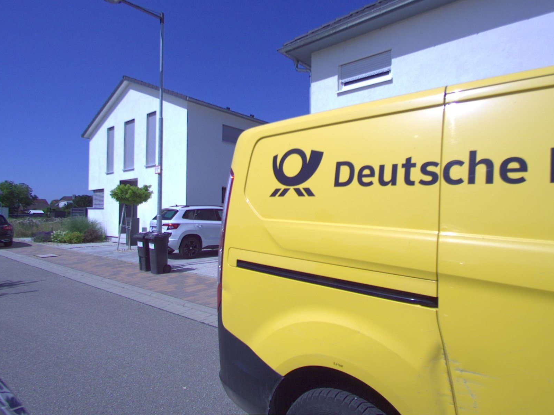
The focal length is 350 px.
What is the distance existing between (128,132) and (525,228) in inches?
690

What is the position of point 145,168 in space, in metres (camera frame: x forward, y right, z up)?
(14.90, -5.80, 1.66)

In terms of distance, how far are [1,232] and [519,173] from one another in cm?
1707

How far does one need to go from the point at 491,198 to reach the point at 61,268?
10063 millimetres

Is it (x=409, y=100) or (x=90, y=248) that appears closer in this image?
(x=409, y=100)

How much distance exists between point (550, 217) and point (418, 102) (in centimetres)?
57

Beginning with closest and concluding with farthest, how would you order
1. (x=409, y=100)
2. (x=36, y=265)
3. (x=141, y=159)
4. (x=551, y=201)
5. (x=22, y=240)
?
(x=551, y=201), (x=409, y=100), (x=36, y=265), (x=141, y=159), (x=22, y=240)

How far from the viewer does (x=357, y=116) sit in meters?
2.12

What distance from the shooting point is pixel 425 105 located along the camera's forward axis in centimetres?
133

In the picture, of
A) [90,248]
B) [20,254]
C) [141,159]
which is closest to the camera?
[20,254]

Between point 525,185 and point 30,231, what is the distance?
23.2m

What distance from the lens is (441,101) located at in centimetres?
131

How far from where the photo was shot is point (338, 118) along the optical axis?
1978 millimetres

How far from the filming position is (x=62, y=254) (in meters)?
11.6

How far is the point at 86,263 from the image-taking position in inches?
378

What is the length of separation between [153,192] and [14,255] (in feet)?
17.4

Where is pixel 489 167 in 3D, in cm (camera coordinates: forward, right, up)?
(129, 77, 14)

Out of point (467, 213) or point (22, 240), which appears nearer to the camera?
point (467, 213)

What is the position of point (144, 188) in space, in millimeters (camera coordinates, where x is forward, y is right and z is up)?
(14759, -5757, 782)

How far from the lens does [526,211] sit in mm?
1120

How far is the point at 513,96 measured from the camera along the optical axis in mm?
1295

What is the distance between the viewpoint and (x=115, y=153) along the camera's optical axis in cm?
1677

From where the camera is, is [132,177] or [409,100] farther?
[132,177]
